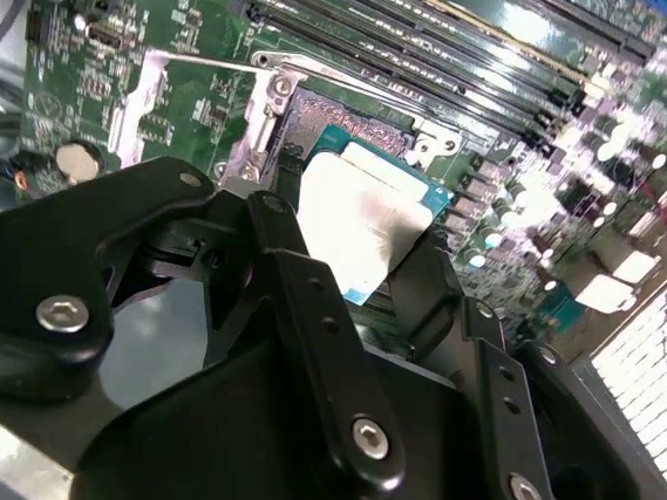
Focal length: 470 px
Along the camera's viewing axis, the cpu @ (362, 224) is 14.6 centimetres out.
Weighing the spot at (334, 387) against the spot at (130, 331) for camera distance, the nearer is the spot at (334, 387).
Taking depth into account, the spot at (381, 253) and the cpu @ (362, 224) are 1.3 centimetres apart.
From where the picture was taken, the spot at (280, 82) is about 19.8 centimetres away.
